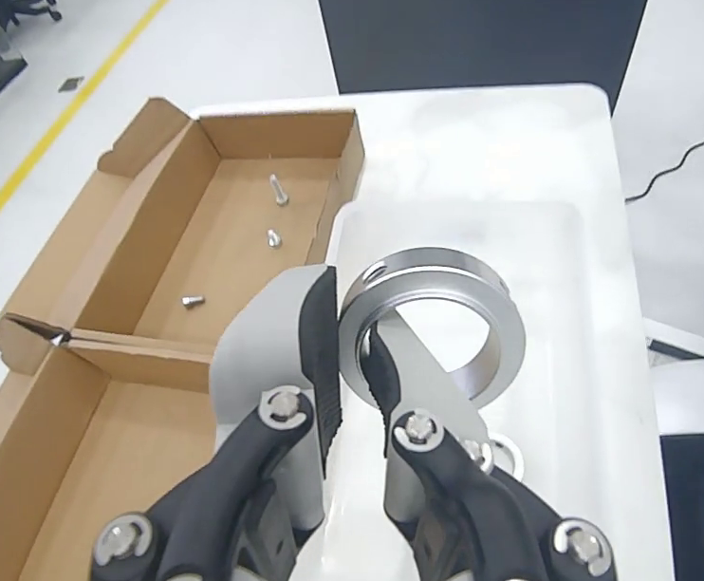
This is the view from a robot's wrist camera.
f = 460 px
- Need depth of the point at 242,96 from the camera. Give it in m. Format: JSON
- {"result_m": 2.08}
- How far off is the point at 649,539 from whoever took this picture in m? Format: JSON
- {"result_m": 0.29}
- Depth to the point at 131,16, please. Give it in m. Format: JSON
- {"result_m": 2.83}
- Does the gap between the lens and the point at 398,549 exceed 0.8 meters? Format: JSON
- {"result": false}
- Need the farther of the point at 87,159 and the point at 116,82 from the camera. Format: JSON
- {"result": "point at 116,82"}
